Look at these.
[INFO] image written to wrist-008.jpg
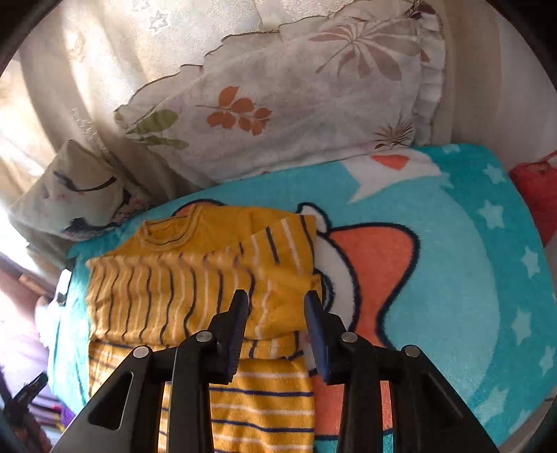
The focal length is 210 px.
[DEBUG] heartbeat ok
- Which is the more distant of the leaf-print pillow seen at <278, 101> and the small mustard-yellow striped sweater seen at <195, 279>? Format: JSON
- {"answer": "small mustard-yellow striped sweater"}
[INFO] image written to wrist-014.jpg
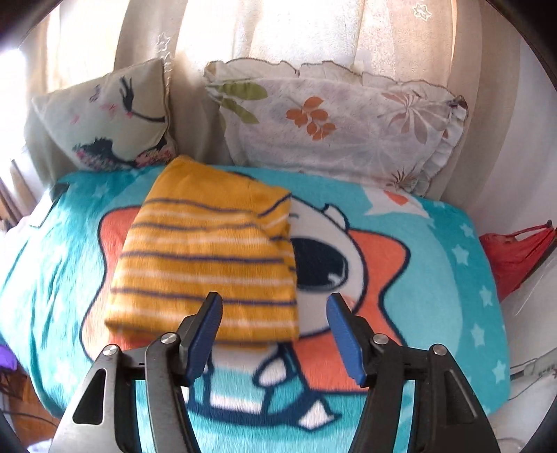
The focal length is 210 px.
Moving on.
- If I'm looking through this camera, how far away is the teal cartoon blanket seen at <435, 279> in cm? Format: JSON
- {"answer_cm": 27.2}
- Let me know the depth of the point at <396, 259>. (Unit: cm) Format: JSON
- {"answer_cm": 29.5}
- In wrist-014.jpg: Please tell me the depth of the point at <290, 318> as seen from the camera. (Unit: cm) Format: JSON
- {"answer_cm": 19.5}
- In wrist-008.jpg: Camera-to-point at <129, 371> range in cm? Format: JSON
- {"answer_cm": 5.3}
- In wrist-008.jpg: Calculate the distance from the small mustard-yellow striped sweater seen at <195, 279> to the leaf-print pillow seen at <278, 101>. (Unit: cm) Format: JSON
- {"answer_cm": 25.1}
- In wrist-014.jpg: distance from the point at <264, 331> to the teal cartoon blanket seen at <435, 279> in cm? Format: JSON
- {"answer_cm": 28.5}
